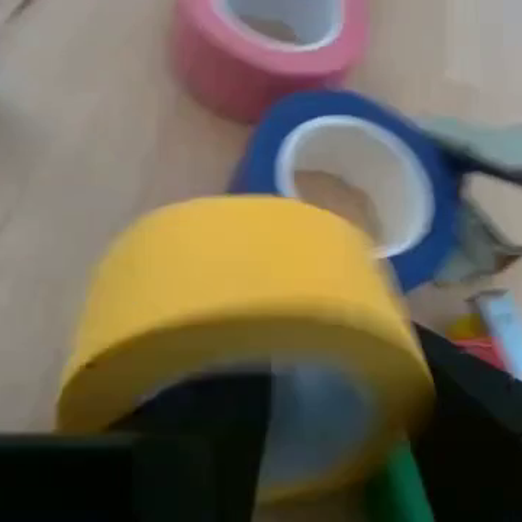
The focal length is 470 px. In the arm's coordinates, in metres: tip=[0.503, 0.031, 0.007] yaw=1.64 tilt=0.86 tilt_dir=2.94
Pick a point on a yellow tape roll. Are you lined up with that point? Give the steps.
Yellow tape roll: at (253, 311)
Where the gripper would land if lowered straight down: (336, 339)
Offset right in the image ≈ -0.030 m
Offset up in the image ≈ -0.011 m (as if seen from straight overhead; perspective puts the point's pixel above the landing spot)
Image right, in the arm's axes = (cos(yaw), sin(yaw)) = (cos(1.64), sin(1.64)) = (-0.069, 0.998)
Image up, in the arm's axes = (-sin(yaw), cos(yaw)) = (-0.998, -0.069)
Move = offset right × image right + offset up × image up = -0.030 × (-0.069, 0.998) + (-0.011) × (-0.998, -0.069) = (0.013, -0.029) m
New position = tip + move = (0.503, 0.031) + (0.013, -0.029) = (0.516, 0.002) m
Distance to move = √(0.013² + (-0.029)²) = 0.032 m
Lined up (within 0.02 m)? 0.032 ≥ 0.02, so no
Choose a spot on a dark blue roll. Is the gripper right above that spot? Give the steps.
Dark blue roll: at (355, 173)
Where the gripper would land if lowered straight down: (336, 339)
Offset right in the image ≈ 0.012 m
Offset up in the image ≈ 0.055 m
Image right, in the arm's axes = (cos(yaw), sin(yaw)) = (cos(1.64), sin(1.64)) = (-0.069, 0.998)
Image up, in the arm's axes = (-sin(yaw), cos(yaw)) = (-0.998, -0.069)
Move = offset right × image right + offset up × image up = 0.012 × (-0.069, 0.998) + 0.055 × (-0.998, -0.069) = (-0.056, 0.008) m
New position = tip + move = (0.503, 0.031) + (-0.056, 0.008) = (0.447, 0.039) m
Distance to move = √((-0.056)² + 0.008²) = 0.057 m
Lined up (within 0.02 m)? 0.057 ≥ 0.02, so no
